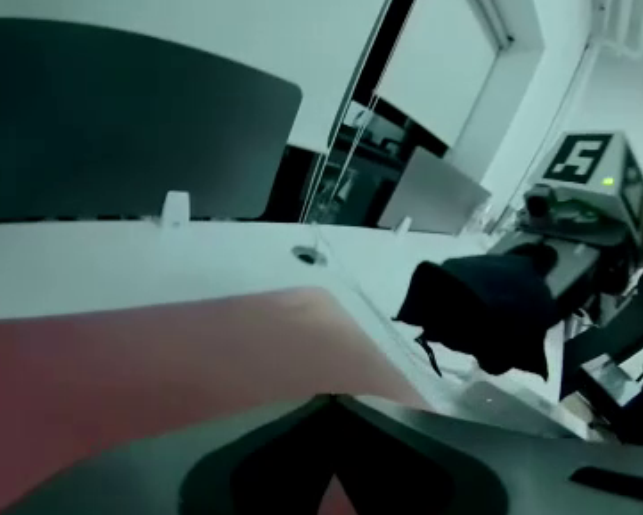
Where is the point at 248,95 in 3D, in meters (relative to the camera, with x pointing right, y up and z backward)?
(-0.105, 0.232, -0.346)

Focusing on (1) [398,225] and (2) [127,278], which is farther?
(1) [398,225]

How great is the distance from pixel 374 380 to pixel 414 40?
38.93 inches

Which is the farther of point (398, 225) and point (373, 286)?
point (398, 225)

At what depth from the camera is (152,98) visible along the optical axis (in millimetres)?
279

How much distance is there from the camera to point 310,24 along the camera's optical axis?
1.657 ft

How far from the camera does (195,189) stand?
38.5cm

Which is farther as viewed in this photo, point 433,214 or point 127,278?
point 433,214

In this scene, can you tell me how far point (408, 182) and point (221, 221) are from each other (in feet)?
1.612

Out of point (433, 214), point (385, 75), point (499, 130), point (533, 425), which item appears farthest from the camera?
point (499, 130)

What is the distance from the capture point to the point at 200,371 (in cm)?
21.7

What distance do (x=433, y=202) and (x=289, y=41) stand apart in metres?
0.622

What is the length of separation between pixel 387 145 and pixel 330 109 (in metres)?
0.452

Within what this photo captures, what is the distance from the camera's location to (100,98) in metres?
0.242

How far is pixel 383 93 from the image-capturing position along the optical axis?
0.786m

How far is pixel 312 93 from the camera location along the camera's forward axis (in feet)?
2.020

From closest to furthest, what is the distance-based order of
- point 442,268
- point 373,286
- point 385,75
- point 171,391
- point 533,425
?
point 442,268 < point 171,391 < point 533,425 < point 373,286 < point 385,75

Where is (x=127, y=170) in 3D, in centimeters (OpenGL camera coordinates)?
(-26.1, 11.8, -31.0)

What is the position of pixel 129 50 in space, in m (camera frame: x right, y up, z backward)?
(-0.224, 0.240, -0.230)

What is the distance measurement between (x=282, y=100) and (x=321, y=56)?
31.6cm

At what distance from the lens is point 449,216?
96.9 cm

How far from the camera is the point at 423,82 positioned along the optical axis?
2.784ft

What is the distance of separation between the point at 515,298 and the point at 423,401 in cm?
21.4
